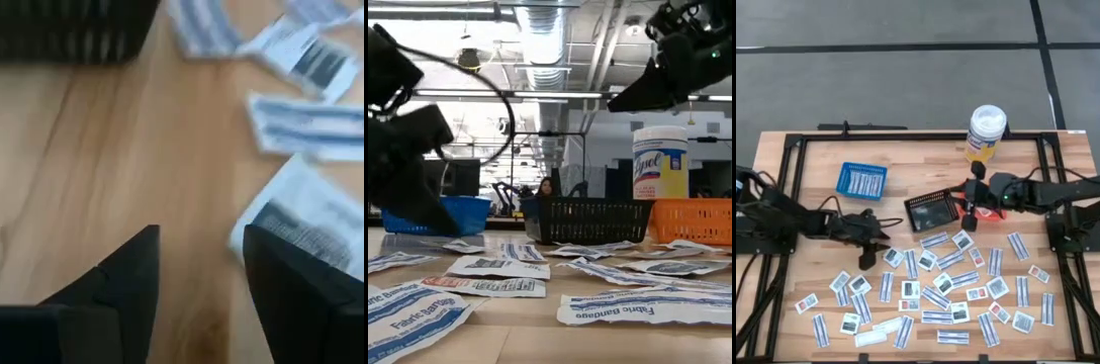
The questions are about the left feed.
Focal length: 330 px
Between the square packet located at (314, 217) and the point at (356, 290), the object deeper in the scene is the square packet located at (314, 217).
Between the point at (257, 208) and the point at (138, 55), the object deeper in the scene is the point at (138, 55).
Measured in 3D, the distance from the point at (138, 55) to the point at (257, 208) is 0.09 m.
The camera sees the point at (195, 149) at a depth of 0.14 m.
